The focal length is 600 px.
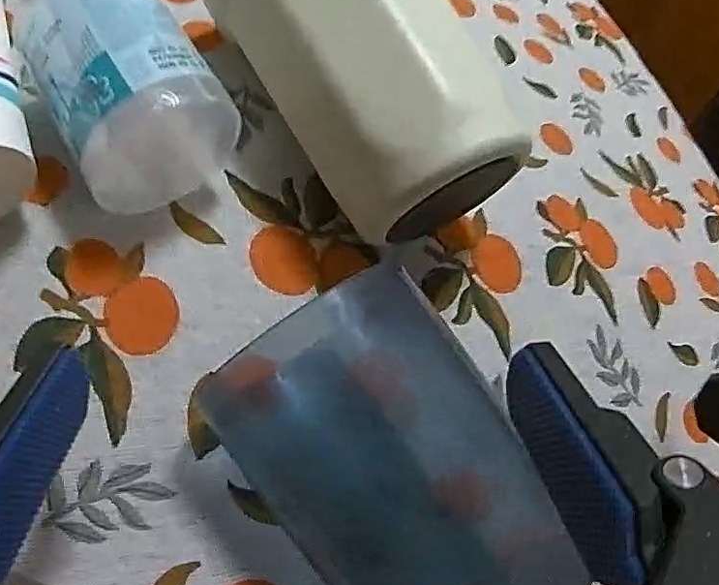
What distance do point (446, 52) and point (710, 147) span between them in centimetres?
150.7

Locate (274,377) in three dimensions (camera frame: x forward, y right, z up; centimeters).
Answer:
(12.8, -1.8, -1.9)

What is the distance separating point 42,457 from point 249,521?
3.36 inches

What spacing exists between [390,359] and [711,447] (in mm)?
203

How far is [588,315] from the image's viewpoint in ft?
0.81

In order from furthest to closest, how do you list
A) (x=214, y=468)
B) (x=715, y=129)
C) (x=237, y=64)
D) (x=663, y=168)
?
(x=715, y=129) > (x=663, y=168) > (x=237, y=64) > (x=214, y=468)

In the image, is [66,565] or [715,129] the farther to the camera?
[715,129]

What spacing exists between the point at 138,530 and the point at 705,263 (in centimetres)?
30.5

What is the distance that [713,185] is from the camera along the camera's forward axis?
34.0 centimetres

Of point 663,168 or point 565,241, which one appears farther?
point 663,168

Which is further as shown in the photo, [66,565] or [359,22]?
[359,22]

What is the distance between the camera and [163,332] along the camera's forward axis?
182 mm

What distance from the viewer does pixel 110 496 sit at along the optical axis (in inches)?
6.08

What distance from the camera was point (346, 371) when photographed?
0.420 ft

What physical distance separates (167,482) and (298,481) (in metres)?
0.06

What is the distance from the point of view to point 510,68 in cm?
31.5

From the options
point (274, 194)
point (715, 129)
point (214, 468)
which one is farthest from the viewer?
point (715, 129)

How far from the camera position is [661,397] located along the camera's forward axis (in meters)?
0.24

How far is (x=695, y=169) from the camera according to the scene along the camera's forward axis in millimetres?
339

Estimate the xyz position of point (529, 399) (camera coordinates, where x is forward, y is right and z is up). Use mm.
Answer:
(113, 33, -22)

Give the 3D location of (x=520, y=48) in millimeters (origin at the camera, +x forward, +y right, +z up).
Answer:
(330, 100, 143)

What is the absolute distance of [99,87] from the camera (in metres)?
0.16

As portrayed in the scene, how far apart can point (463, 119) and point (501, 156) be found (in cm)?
2.0
